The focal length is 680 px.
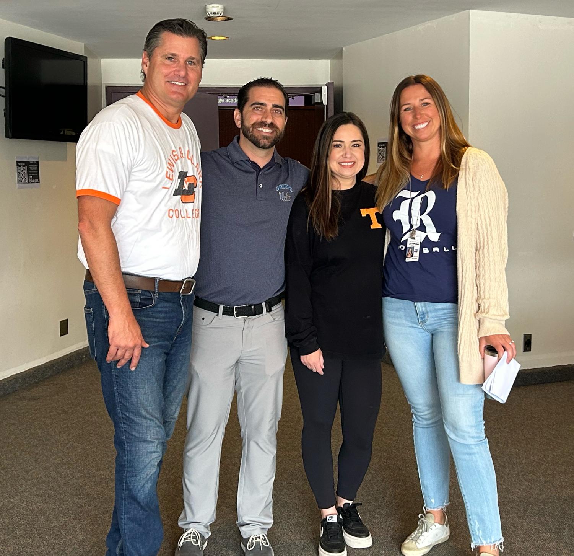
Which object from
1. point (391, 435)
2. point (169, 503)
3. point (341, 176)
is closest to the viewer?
point (341, 176)

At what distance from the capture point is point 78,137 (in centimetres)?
516

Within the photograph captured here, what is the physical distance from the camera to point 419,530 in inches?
95.5

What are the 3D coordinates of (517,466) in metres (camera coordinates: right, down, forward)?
(1.07, 0.87, 3.17)

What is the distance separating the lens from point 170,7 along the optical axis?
409cm

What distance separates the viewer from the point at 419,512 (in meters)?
2.74

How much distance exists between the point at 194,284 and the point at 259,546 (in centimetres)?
95

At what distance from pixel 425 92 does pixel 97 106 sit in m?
4.31

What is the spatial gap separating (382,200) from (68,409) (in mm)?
2660

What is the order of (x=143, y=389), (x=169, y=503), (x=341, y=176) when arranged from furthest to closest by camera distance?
(x=169, y=503), (x=341, y=176), (x=143, y=389)

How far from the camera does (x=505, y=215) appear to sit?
7.10 ft

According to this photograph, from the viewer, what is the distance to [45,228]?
16.3ft

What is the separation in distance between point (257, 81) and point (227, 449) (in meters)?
1.89

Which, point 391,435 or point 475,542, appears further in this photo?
point 391,435

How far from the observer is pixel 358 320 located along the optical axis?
2.28 meters

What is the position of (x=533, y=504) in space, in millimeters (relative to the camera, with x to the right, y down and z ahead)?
(1005, 923, 2787)

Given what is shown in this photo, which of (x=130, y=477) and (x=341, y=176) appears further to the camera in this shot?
(x=341, y=176)

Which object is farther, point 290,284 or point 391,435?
point 391,435

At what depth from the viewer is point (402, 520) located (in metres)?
2.67

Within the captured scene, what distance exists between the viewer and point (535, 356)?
463cm

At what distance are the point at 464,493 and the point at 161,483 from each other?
141cm

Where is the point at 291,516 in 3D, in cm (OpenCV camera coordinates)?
(2, 94, 271)

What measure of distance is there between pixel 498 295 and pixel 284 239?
28.0 inches
